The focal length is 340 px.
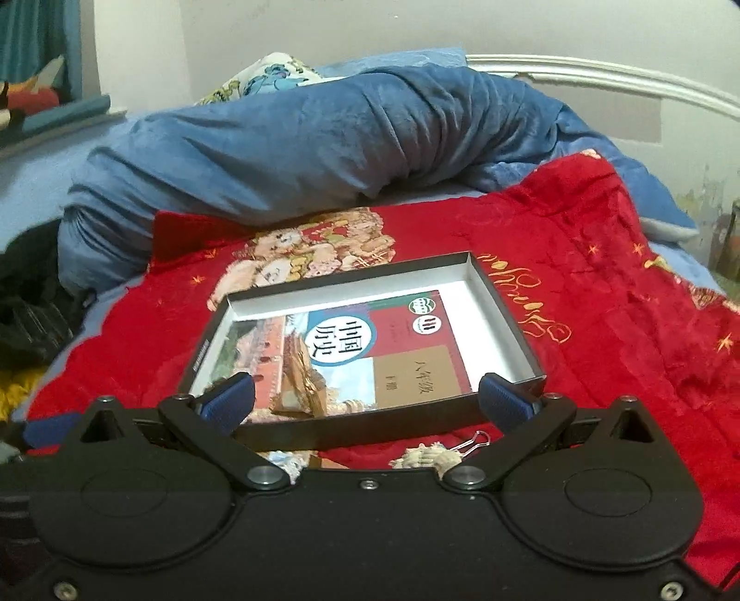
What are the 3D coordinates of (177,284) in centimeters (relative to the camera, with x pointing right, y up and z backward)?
(-34.6, 1.4, -55.8)

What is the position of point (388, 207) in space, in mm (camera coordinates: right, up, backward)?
(40, 173, -693)

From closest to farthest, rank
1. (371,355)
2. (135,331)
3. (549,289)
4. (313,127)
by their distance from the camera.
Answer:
(371,355) → (549,289) → (135,331) → (313,127)

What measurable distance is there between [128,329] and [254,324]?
240 mm

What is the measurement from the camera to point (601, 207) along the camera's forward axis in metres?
0.487

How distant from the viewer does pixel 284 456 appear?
0.816ft

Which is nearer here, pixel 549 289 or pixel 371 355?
pixel 371 355

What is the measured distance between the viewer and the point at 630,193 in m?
0.481

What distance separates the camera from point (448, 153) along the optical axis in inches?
27.01

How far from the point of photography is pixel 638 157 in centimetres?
87.7

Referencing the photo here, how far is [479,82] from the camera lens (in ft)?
1.960

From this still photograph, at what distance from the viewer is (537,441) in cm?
6.4

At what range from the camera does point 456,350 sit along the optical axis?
326mm

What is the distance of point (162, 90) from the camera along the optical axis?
1019 millimetres

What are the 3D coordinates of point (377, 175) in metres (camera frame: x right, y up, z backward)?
(0.019, 0.237, -0.679)

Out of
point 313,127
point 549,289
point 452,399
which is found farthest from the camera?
point 313,127

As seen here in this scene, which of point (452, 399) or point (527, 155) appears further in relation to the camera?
point (527, 155)

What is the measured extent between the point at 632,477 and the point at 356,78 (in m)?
0.723

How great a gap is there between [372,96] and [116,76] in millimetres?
1009

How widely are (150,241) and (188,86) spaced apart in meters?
1.006

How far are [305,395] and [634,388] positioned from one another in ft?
0.972

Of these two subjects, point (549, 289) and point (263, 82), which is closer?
point (549, 289)

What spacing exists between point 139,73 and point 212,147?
836 millimetres
